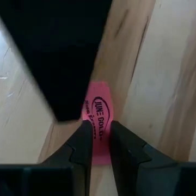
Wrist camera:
Quick check: fingertips to the pink eraser at (98,111), along the approach axis, how far? [centimetres] -> Roughly 0.9 centimetres.
If the end effector should aim straight at the pink eraser at (98,111), what in-plane move is needed? [centimetres] -> 0.2 centimetres left and 0.8 centimetres up.
